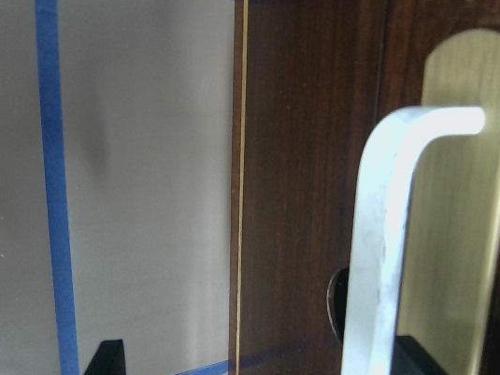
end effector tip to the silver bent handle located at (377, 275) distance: 6.2 cm
